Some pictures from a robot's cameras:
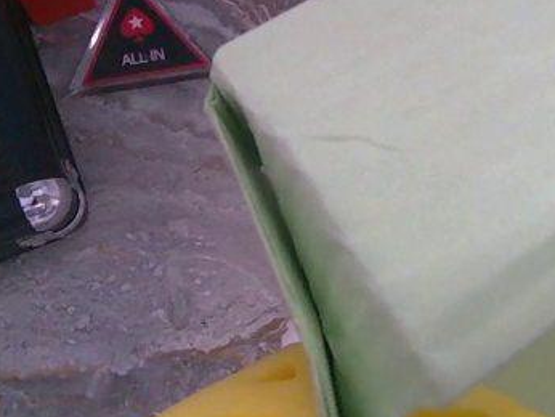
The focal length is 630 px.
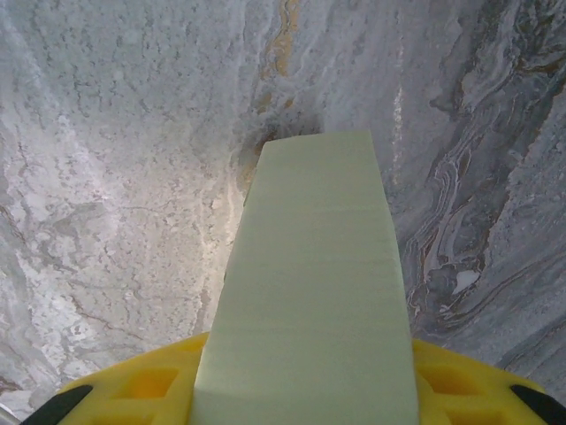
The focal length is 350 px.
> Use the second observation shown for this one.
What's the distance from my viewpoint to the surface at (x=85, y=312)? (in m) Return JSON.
{"value_m": 0.17}
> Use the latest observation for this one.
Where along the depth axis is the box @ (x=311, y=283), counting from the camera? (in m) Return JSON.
{"value_m": 0.07}
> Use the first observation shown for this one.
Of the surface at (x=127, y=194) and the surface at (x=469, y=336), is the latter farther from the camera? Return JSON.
{"value": false}
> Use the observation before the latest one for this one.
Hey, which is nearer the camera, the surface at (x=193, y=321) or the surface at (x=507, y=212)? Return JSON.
{"value": "surface at (x=507, y=212)"}
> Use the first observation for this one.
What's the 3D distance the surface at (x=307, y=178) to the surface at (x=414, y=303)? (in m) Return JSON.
{"value_m": 0.02}
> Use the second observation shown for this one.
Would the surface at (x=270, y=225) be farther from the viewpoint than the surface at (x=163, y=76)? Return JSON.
{"value": false}
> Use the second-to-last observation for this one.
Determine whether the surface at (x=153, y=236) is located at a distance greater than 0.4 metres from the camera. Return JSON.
{"value": false}
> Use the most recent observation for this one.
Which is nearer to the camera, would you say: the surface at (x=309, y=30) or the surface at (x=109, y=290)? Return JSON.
{"value": "surface at (x=309, y=30)"}
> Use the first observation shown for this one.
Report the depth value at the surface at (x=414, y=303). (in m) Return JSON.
{"value_m": 0.06}
